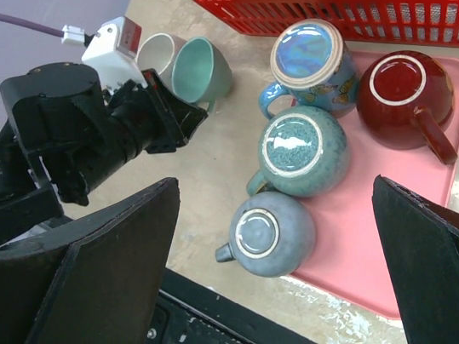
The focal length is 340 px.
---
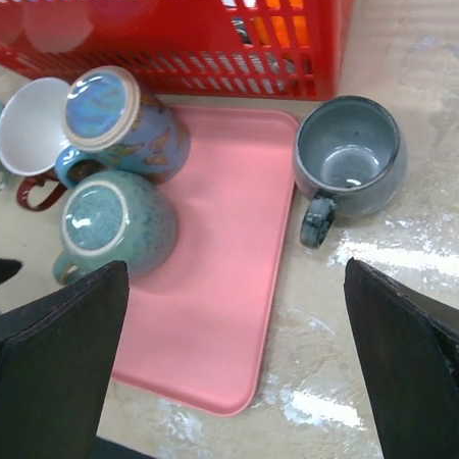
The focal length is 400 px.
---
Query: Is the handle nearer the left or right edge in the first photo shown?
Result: Right
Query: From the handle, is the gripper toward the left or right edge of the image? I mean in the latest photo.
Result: Left
